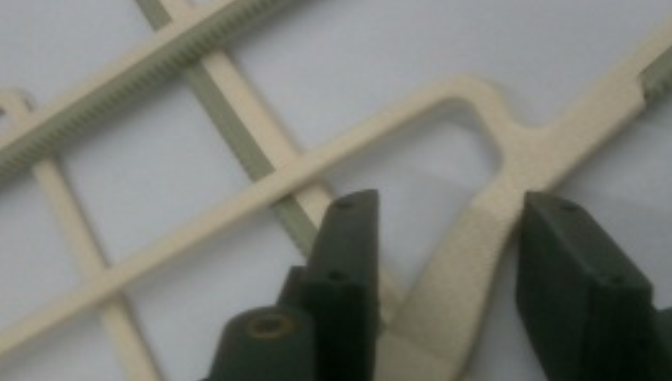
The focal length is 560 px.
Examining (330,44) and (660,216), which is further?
(330,44)

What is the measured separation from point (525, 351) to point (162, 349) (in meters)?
0.084

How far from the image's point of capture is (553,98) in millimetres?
117

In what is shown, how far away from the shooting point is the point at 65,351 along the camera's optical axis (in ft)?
0.473

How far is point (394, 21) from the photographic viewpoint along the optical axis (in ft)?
0.458

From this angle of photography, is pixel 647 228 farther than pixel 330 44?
No

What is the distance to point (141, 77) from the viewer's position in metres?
0.162

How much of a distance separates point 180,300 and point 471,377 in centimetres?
7.3

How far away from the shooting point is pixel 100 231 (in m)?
0.152

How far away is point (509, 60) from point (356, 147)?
41 millimetres

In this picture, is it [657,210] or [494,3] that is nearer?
[657,210]

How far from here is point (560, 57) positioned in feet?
0.393

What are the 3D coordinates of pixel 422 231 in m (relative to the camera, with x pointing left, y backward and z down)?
(-0.019, -0.118, 0.009)

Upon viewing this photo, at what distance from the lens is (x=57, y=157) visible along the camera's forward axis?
0.547 ft

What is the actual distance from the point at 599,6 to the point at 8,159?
6.38 inches

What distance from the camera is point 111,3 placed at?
180 mm

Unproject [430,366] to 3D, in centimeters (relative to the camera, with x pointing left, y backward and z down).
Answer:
(-1.6, -9.0, 2.9)
